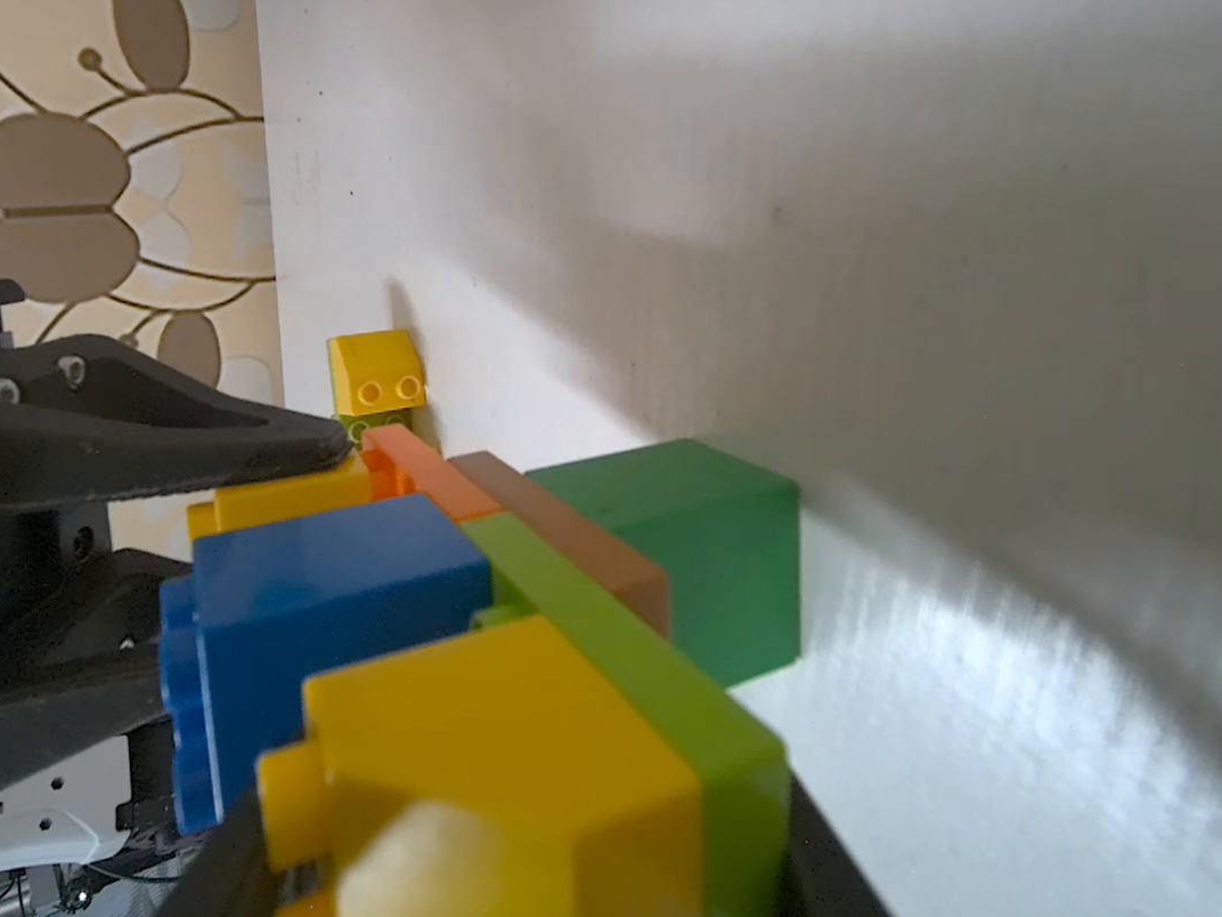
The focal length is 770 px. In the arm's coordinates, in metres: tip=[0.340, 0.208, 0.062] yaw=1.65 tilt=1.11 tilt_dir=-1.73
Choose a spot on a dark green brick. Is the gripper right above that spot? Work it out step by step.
Dark green brick: pixel (695, 546)
Where the gripper would land: (852, 639)
Error right in the picture: about -0.016 m
Error up in the picture: about 0.011 m
Picture right, in the arm's axes = (cos(yaw), sin(yaw)) = (cos(1.65), sin(1.65)) = (-0.079, 0.997)
Picture up, in the arm's axes = (-sin(yaw), cos(yaw)) = (-0.997, -0.079)
Move = error right * picture right + error up * picture up = -0.016 * (-0.079, 0.997) + 0.011 * (-0.997, -0.079) = (-0.010, -0.017) m
Target = tip + move = (0.340, 0.208) + (-0.010, -0.017) = (0.330, 0.191) m
Length of the move = sqrt((-0.010)^2 + (-0.017)^2) = 0.01972 m
Lined up (within 0.02 m)? 0.01972 < 0.02, so yes
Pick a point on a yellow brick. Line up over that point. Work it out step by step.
Yellow brick: pixel (493, 782)
Where the gripper would land: (852, 639)
Error right in the picture: about 0.021 m (measured in the arm's xy plane; from this camera angle, the point appears left of the landing spot)
Error up in the picture: about 0.021 m (measured in the arm's xy plane; from this camera angle, the point appears below the landing spot)
Picture right, in the arm's axes = (cos(yaw), sin(yaw)) = (cos(1.65), sin(1.65)) = (-0.079, 0.997)
Picture up, in the arm's axes = (-sin(yaw), cos(yaw)) = (-0.997, -0.079)
Move = error right * picture right + error up * picture up = 0.021 * (-0.079, 0.997) + 0.021 * (-0.997, -0.079) = (-0.023, 0.019) m
Target = tip + move = (0.340, 0.208) + (-0.023, 0.019) = (0.317, 0.227) m
Length of the move = sqrt((-0.023)^2 + 0.019^2) = 0.030 m
Lined up before moving (within 0.02 m)? 0.030 >= 0.02, so no
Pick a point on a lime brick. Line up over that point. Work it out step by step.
Lime brick: pixel (636, 652)
Where the gripper would land: (852, 639)
Error right in the picture: about 0.014 m (measured in the arm's xy plane; from this camera angle, the point appears left of the landing spot)
Error up in the picture: about 0.023 m
Picture right, in the arm's axes = (cos(yaw), sin(yaw)) = (cos(1.65), sin(1.65)) = (-0.079, 0.997)
Picture up, in the arm's axes = (-sin(yaw), cos(yaw)) = (-0.997, -0.079)
Move = error right * picture right + error up * picture up = 0.014 * (-0.079, 0.997) + 0.023 * (-0.997, -0.079) = (-0.024, 0.012) m
Target = tip + move = (0.340, 0.208) + (-0.024, 0.012) = (0.316, 0.220) m
Length of the move = sqrt((-0.024)^2 + 0.012^2) = 0.027 m
Lined up before moving (within 0.02 m)? 0.027 >= 0.02, so no
